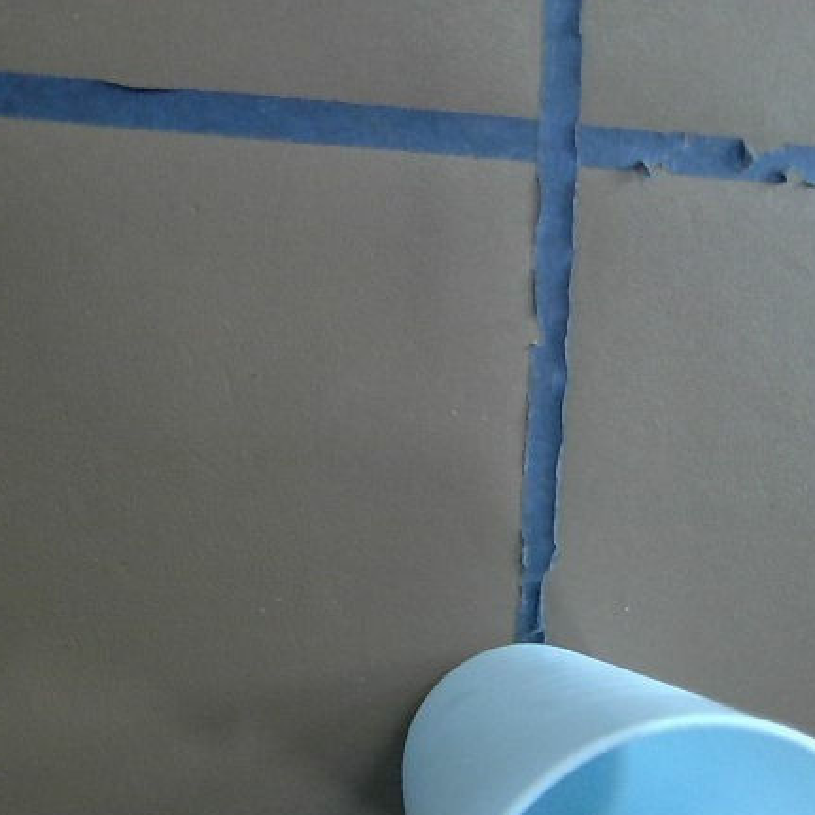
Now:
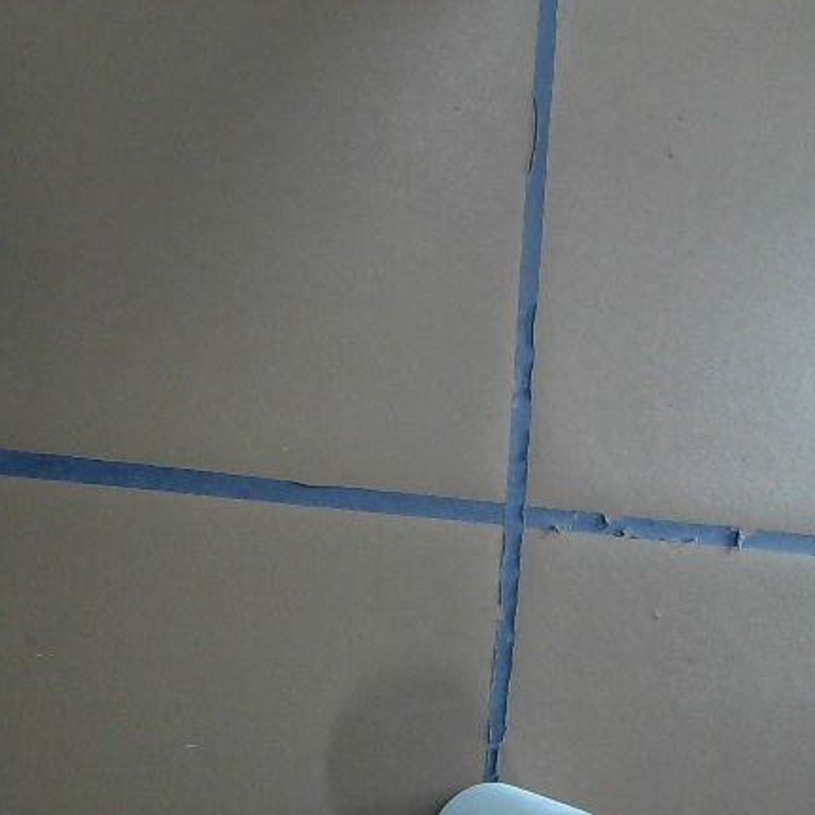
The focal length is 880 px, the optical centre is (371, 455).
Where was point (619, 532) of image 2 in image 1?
[776, 175]
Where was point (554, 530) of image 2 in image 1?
[643, 171]
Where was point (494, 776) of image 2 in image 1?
[535, 632]
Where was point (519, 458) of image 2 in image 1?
[562, 31]
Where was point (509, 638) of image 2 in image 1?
[555, 378]
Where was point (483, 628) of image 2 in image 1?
[502, 361]
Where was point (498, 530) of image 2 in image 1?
[525, 172]
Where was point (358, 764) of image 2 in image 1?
[266, 611]
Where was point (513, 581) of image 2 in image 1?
[560, 271]
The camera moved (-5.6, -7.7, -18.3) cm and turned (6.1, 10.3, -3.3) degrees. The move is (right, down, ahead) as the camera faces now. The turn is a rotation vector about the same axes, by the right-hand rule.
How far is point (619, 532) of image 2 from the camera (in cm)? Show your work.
Match in image 1: (776, 175)
Lens distortion: small
With the camera's turn undone = (776, 175) rotated by (-6.1, -10.3, 3.3) degrees = (601, 306)
Shift in y = 306 - 532 = -226 px
Pixels from centre = 306 - 455 = -149 px
Depth = (focal length * move down - pixels from centre * move ahead) / shift = (880 * (-7.7) - (-149) * (-18.3)) / (-226) = (-6776 - 2726.7) / (-226) = -9502.7 / (-226) = 42.0 cm
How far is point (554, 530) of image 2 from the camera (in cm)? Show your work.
Match in image 1: (643, 171)
Lens distortion: small
With the camera's turn undone = (643, 171) rotated by (-6.1, -10.3, 3.3) degrees = (484, 291)
Shift in y = 291 - 530 = -239 px
Pixels from centre = 291 - 455 = -164 px
Depth = (focal length * move down - pixels from centre * move ahead) / shift = (880 * (-7.7) - (-164) * (-18.3)) / (-239) = (-6776 - 3001.2) / (-239) = -9777.2 / (-239) = 40.9 cm
